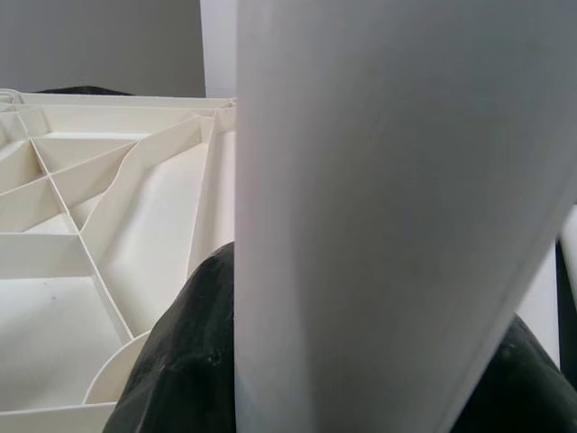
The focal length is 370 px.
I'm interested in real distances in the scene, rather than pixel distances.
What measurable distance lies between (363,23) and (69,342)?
0.17 metres

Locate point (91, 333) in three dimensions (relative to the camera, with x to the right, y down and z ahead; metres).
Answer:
(-0.085, 0.054, 0.160)

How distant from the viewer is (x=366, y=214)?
5.0 centimetres

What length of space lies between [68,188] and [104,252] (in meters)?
0.08

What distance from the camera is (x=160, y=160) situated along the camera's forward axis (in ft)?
1.09

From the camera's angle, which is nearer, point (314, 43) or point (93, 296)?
point (314, 43)

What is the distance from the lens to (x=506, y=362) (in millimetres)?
62

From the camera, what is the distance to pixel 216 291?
6.4 centimetres

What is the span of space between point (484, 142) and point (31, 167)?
33.2 cm

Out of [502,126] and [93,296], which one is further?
[93,296]

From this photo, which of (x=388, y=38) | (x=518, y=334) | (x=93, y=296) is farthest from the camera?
(x=93, y=296)

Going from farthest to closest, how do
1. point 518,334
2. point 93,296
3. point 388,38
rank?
point 93,296 > point 518,334 > point 388,38

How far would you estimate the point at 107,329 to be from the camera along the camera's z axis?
0.531 feet

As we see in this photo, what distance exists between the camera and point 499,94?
0.142ft

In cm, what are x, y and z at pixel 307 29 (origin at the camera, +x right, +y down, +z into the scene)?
(0.3, -2.1, 4.4)

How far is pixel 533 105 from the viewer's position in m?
0.04

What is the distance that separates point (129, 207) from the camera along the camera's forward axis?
0.26 meters

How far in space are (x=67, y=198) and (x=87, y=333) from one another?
12.8 cm

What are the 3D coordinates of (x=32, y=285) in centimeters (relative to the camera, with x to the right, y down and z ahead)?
(-12.8, 3.9, 18.4)

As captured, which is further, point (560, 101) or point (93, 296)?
point (93, 296)

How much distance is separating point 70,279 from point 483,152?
0.20m

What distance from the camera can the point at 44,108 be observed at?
0.38 m

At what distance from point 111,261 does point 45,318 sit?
0.152ft
